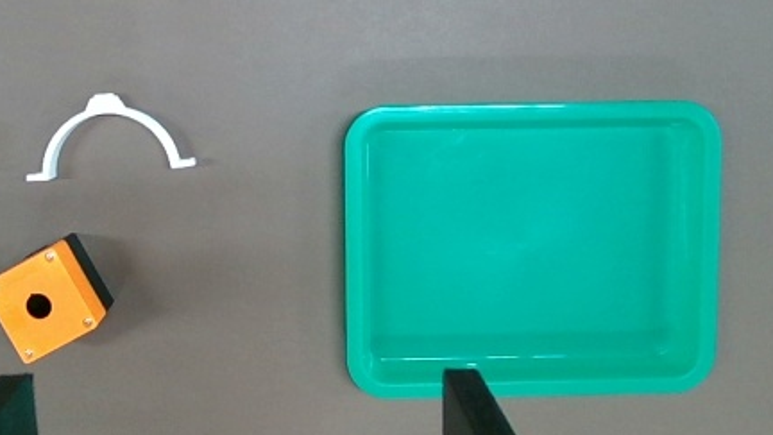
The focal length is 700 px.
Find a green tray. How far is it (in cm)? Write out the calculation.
Pixel: (534, 244)
Edge pixels: (346, 249), (716, 249)
Span in the image = 716 - 346 = 370 px
Real span: about 33.1 cm
Depth = focal length * real span / span in the image = 700 * 33.1 / 370 = 62.6 cm
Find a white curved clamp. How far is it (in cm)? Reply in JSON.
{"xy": [108, 102], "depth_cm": 61.9}
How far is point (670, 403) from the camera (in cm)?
65.2
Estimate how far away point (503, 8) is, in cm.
62.6
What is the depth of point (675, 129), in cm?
62.4
